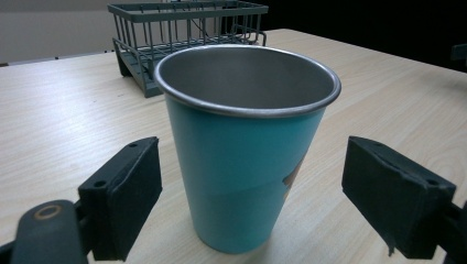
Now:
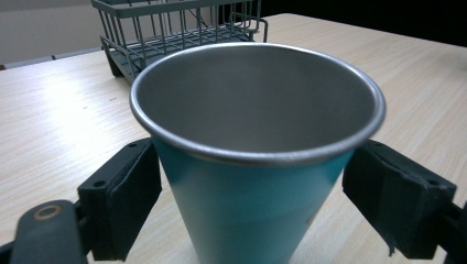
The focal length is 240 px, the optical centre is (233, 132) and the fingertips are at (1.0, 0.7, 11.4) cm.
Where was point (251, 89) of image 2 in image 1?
[247, 82]
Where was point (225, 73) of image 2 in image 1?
[226, 67]
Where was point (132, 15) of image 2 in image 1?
[144, 21]
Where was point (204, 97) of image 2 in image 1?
[208, 86]
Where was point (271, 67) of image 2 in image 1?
[263, 65]
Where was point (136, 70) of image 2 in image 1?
[144, 71]
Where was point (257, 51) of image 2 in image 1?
[252, 51]
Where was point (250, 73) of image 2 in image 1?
[246, 69]
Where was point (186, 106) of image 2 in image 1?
[193, 92]
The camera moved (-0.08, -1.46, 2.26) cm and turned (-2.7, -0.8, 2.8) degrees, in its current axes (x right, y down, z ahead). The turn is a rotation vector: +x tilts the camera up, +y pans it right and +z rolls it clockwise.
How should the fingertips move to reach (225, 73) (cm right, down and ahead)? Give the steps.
Same point in image 1: (226, 67)
Lens distortion: small
With the camera's turn undone = (226, 67) rotated by (2.7, 0.8, -2.8) degrees = (226, 55)
Shift in y = 55 - 73 = -18 px
Pixels from centre = 55 - 132 = -77 px
Depth = (focal length * move down - pixels from centre * move ahead) / shift = (240 * (-1.46) - (-77) * 2.26) / (-18) = (-350.4 - (-174.02)) / (-18) = -176.38 / (-18) = 9.8 cm
Right of the camera = (x - centre x) * depth / focal length = (225 - 233) * 9.8 / 240 = -0.3 cm
Down from the camera = (y - centre y) * depth / focal length = (73 - 132) * 9.8 / 240 = -2.4 cm
From the fingertips = (right, down, depth) - fingertips = (-0.3, -2.4, 9.8) - (1.0, 0.7, 11.4) = (-1.3, -3.1, -1.6) cm
Between the fingers? no
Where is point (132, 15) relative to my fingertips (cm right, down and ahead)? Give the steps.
Same point in image 1: (144, 21)
Lens distortion: small
With the camera's turn undone = (144, 21) rotated by (2.7, 0.8, -2.8) degrees = (140, 12)
Shift in x = 140 - 132 = 8 px, too small to triangulate
Depth by eye ≈ 25.1 cm
Right of the camera ≈ -10.7 cm
Down from the camera ≈ -12.3 cm
From the fingertips = (right, down, depth) - fingertips = (-10.7, -12.3, 25.1) - (1.0, 0.7, 11.4) = (-11.7, -13.0, 13.7) cm
Between the fingers? no
